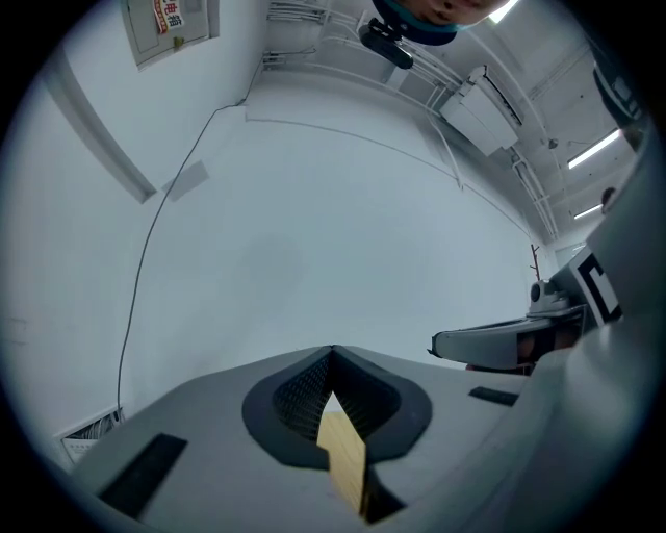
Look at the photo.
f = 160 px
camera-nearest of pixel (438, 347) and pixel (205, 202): pixel (438, 347)
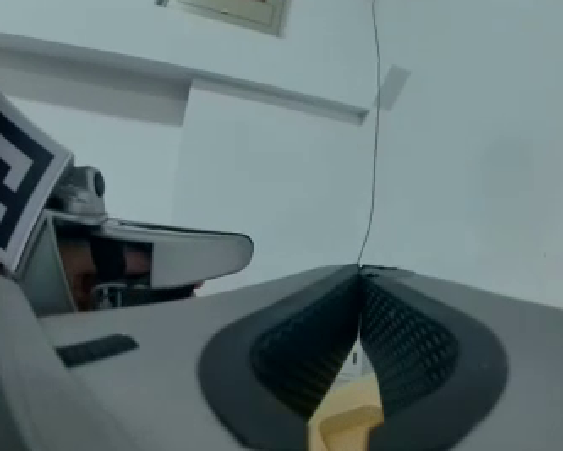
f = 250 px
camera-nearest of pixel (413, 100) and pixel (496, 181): pixel (496, 181)
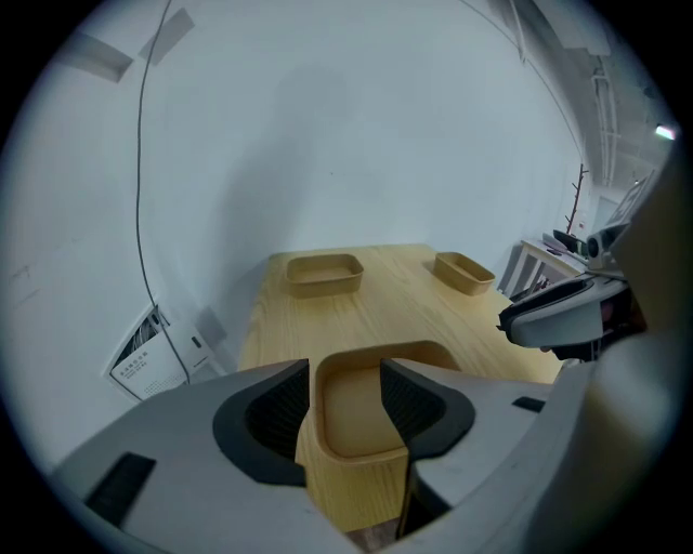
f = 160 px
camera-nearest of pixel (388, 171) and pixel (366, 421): pixel (366, 421)
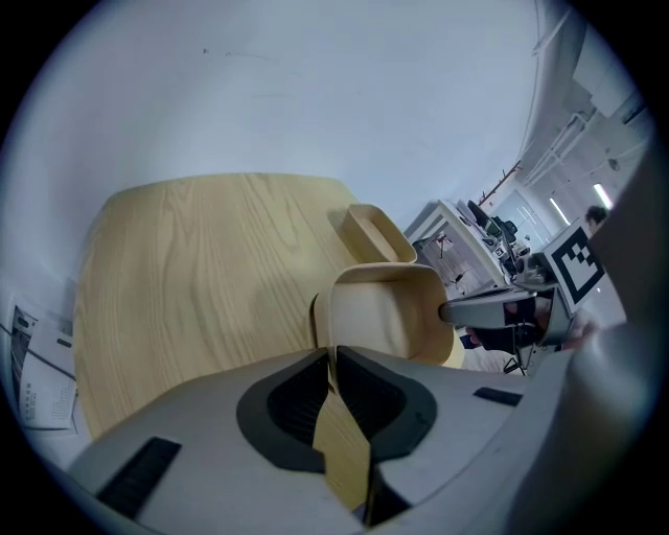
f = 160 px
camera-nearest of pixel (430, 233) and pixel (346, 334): pixel (346, 334)
